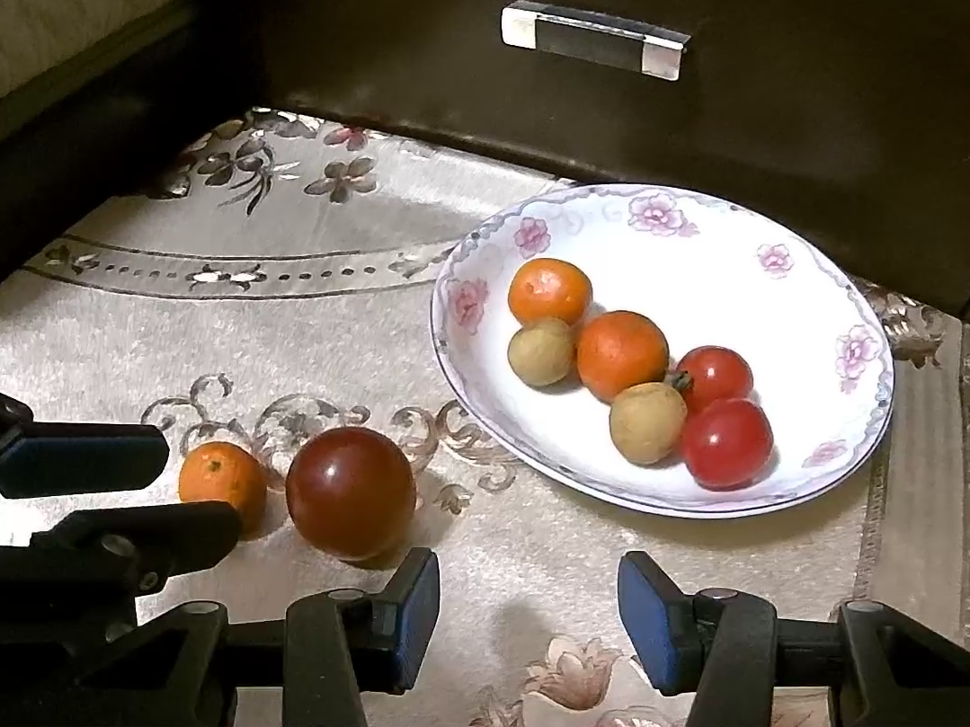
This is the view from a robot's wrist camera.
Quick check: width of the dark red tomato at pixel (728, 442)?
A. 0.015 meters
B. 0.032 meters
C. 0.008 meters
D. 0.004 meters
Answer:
B. 0.032 meters
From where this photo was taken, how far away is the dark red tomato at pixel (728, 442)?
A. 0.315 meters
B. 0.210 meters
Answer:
B. 0.210 meters
